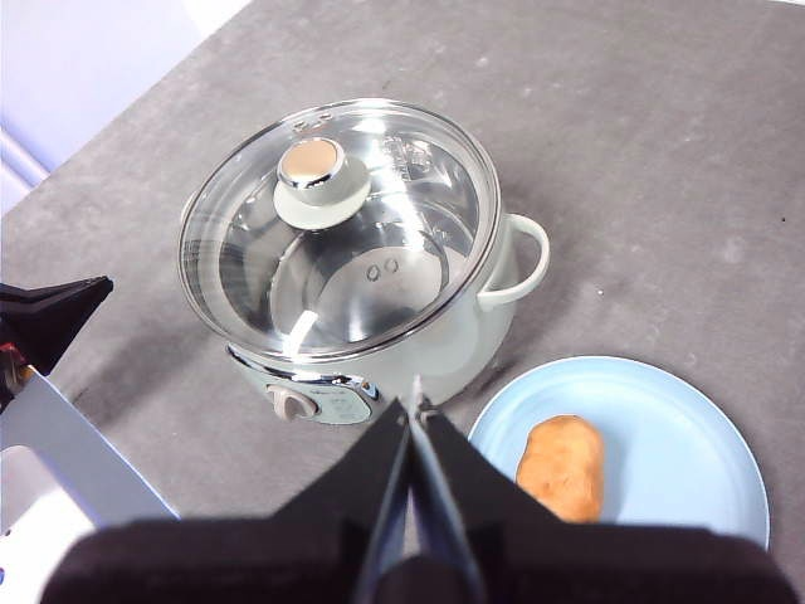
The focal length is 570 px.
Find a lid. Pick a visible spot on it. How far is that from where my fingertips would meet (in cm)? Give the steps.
Where the fingertips would meet: at (412, 409), depth ≈ 13.4 cm
Lid: at (289, 206), depth ≈ 38.9 cm
Ahead = object depth - fingertip depth = 38.9 - 13.4 = 25.5 cm
Right of the fingertips ≈ -8.4 cm
Down from the fingertips ≈ -9.0 cm
Straight-line distance = √(ahead² + right² + down²) = √(25.5² + (-8.4)² + (-9.0)²) = 28.3 cm
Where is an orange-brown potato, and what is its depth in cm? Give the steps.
Pixel: (560, 471)
Opposite edges: (518, 468), (603, 468)
Size in pixels = 603 - 518 = 85 px
True size ≈ 5.4 cm
Depth = focal length × true size / size in pixels = 570 × 5.4 / 85 = 36.2 cm
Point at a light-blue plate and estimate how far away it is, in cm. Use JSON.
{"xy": [681, 466], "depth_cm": 40.4}
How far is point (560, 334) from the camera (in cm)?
48.2
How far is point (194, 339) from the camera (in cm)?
56.5
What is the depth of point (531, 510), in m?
0.083
